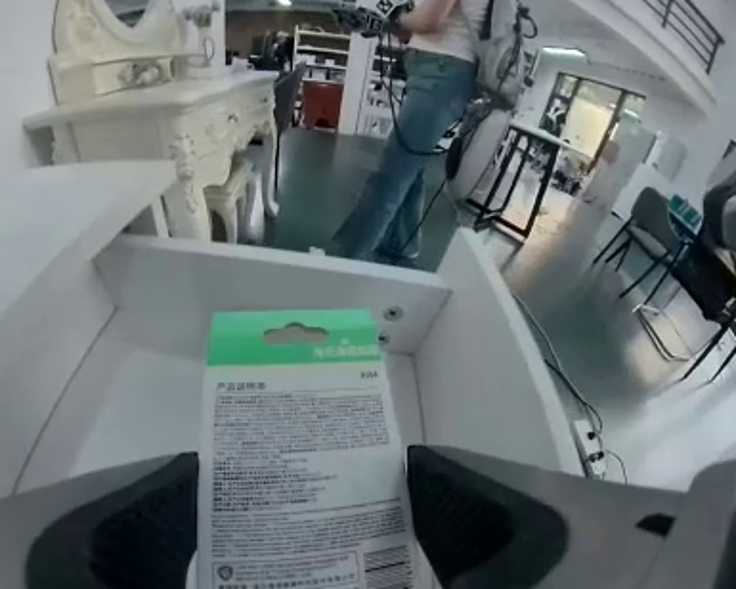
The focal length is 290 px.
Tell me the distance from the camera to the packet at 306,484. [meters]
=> I'd say 0.09 metres.
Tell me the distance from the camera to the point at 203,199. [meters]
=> I'd say 0.60 metres.
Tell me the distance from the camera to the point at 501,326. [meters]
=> I'd say 0.16 metres.
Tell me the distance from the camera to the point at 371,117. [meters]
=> I'd say 3.44 metres.
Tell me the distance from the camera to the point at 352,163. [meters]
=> I'd say 2.61 metres.
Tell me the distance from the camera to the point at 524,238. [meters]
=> I'd say 2.21 metres.
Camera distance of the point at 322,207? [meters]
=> Estimated at 1.83 metres.
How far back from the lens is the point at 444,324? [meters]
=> Roughly 0.22 metres from the viewpoint.
